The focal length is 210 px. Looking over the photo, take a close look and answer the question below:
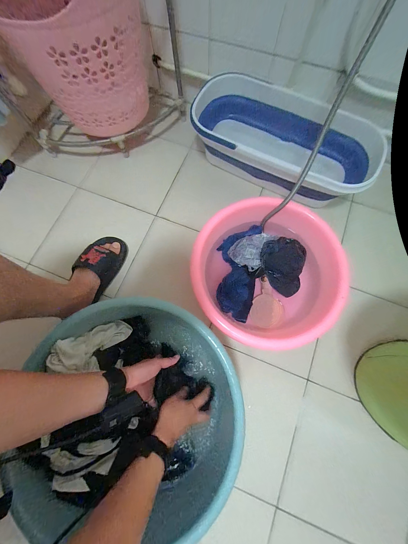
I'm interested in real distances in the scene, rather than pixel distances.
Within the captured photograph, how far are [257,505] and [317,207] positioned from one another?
830 mm

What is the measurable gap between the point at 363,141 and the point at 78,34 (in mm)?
731

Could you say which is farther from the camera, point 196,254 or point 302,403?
point 302,403

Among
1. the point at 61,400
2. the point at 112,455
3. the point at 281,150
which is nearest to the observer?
the point at 61,400

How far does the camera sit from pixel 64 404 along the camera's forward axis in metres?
0.300

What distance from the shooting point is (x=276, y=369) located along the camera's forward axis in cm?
56.9

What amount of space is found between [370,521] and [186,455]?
460mm

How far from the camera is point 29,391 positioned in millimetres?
274

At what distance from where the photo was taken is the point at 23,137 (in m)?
0.691

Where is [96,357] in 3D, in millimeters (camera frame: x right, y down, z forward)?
(-251, 200, 484)

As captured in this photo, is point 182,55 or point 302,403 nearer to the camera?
point 302,403

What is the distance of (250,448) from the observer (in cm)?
52.7

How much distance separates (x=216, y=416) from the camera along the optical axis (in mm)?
495

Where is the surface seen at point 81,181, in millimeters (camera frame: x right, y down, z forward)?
(-485, -361, 825)

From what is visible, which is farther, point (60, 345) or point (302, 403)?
point (302, 403)

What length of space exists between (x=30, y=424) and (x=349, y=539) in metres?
0.732

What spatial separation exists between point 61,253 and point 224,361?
2.029 feet

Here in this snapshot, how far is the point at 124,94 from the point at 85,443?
0.852 m

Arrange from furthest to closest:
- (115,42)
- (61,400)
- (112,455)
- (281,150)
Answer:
(281,150) > (115,42) > (112,455) > (61,400)

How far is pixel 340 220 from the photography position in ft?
2.316

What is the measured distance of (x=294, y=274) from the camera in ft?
1.893

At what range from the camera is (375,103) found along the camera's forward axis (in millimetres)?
560

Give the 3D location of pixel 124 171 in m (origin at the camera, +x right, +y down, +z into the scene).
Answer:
(-0.307, -0.388, 0.804)
